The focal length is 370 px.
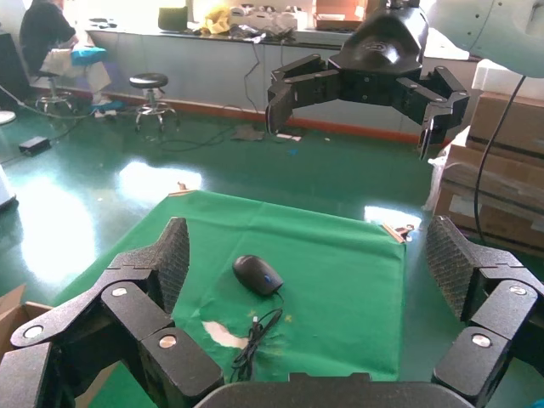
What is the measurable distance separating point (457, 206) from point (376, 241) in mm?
473

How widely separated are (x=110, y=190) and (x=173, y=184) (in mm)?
256

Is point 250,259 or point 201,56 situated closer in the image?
point 250,259

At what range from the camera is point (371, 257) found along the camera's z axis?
80.4cm

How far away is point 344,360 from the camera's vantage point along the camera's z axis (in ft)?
1.929

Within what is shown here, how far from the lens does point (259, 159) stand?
184.4 centimetres

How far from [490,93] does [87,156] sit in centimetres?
170.7

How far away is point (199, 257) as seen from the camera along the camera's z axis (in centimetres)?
79.3

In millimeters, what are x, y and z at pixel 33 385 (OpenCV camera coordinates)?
(-49, 38, 77)

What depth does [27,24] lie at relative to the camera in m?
2.432

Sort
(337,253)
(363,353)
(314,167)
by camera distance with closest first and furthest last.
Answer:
1. (363,353)
2. (337,253)
3. (314,167)

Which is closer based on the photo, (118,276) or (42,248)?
(118,276)

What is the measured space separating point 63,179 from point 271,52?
1292mm

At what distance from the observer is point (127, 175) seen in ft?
5.471

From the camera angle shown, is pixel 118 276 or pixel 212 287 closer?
pixel 118 276

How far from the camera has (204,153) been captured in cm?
188.1

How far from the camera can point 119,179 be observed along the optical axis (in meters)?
1.635

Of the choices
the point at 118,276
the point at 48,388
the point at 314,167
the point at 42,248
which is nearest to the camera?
the point at 48,388

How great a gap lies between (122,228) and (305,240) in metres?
0.780

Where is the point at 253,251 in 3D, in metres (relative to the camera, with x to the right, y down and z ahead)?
(-0.040, 0.105, 0.819)

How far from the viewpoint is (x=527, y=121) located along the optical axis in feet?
3.242

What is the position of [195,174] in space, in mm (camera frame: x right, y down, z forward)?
(-345, -133, 1700)

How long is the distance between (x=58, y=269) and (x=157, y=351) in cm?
125.0
